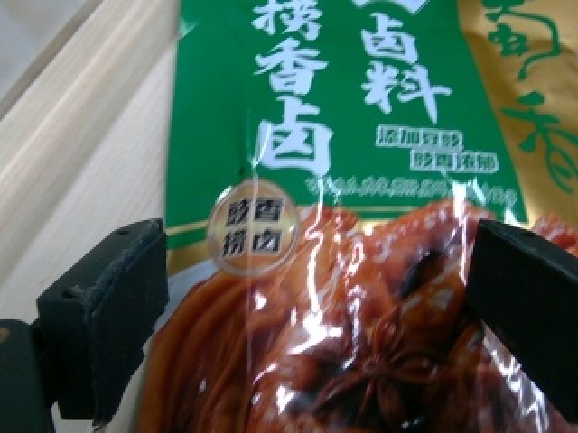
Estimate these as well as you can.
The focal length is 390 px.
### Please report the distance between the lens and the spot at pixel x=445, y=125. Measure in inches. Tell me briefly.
From the viewpoint of this photo, the spot at pixel x=445, y=125 is 4.7 in away.

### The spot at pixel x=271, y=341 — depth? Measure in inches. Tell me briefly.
From the viewpoint of this photo, the spot at pixel x=271, y=341 is 3.6 in away.

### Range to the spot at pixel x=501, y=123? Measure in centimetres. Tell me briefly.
The distance between the lens and the spot at pixel x=501, y=123 is 12.4 cm.

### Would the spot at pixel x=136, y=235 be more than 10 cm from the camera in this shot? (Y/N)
N

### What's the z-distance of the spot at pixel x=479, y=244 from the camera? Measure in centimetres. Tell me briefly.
The camera is separated from the spot at pixel x=479, y=244 by 8.7 cm.

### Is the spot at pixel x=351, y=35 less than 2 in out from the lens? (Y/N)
N

